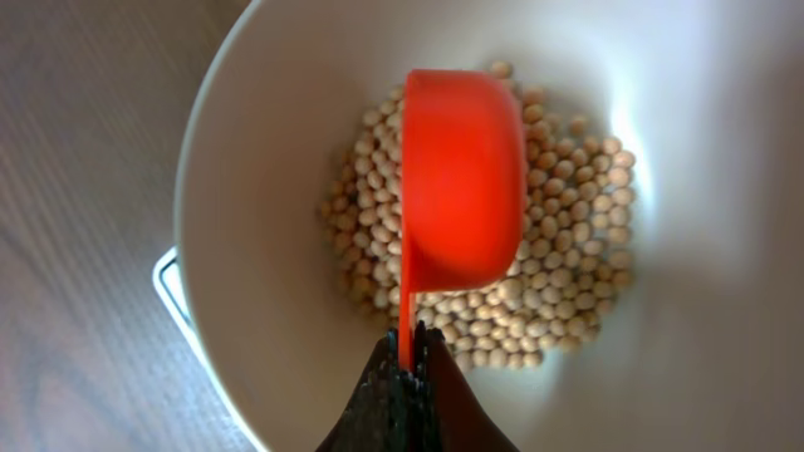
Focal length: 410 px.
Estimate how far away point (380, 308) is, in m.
0.156
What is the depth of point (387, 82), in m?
0.144
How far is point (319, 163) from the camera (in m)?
0.144
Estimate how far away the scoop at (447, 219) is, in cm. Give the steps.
Actual size ~ 3.0 cm
Endpoints: (402, 219), (521, 221)
Apparent size = sqrt((521 - 402)**2 + (221 - 219)**2) = 119 px
Distance = focal length * actual size / apparent size = 410 * 3.0 / 119 = 10.3 cm
